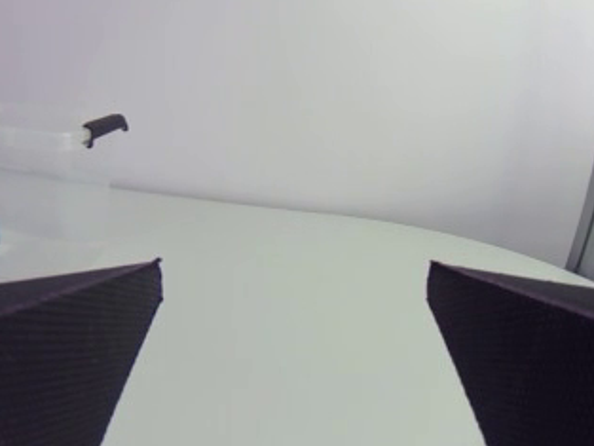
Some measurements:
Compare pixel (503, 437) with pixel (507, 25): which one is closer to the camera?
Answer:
pixel (503, 437)
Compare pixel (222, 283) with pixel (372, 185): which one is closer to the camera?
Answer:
pixel (222, 283)
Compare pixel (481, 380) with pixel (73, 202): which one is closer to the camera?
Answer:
pixel (481, 380)
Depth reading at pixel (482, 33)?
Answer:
69.8 centimeters
